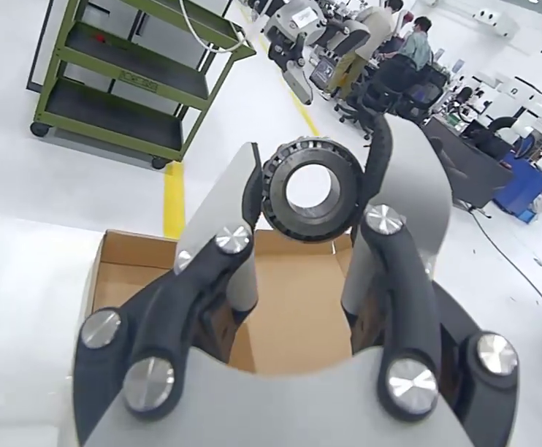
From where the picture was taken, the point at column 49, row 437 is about 0.436 meters away.
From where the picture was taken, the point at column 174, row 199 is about 1.632 meters away.
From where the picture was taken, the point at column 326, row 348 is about 0.572 meters away.
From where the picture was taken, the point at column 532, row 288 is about 2.850 meters away.
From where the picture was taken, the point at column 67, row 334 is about 0.512 meters away.
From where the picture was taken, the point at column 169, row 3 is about 1.255 meters away.
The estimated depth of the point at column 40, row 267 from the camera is 0.552 meters.
